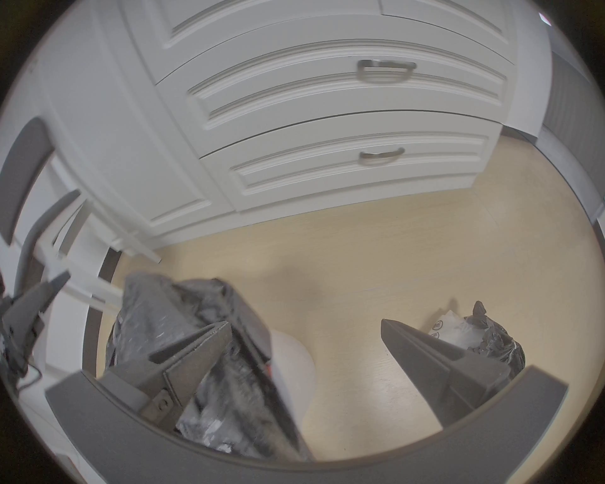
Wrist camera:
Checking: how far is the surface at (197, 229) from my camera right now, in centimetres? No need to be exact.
51 centimetres
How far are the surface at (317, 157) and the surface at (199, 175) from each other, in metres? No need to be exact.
0.28 metres
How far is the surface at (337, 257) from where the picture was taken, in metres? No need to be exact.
0.40 metres
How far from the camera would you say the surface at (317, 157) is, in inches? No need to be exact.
13 inches
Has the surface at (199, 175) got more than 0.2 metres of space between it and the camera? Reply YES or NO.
YES
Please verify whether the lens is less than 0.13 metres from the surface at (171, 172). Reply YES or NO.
NO
